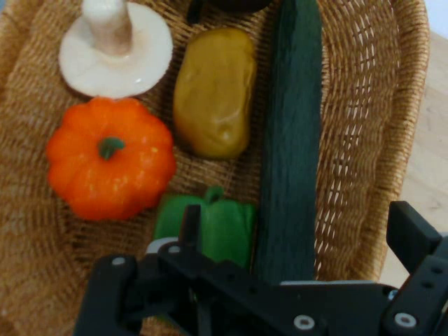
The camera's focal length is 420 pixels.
Measured side to side, is the yellow-brown potato larger than 20 mm?
Answer:
yep
Find the true width of the orange pumpkin. Answer in mm. A rough figure will do. Number only.
Answer:
78
Find the distance between the yellow-brown potato at (218, 71) and the white mushroom at (115, 54). Answer in mm. A rough figure will do. Number only.
Answer:
73
Which of these is closer to the viewer: the oval woven wicker basket or the green vegetable at (227, 220)?
Answer:
green vegetable
please estimate depth for the white mushroom at (115, 54)
Answer in mm. A rough figure will do. Number only.
Answer:
292
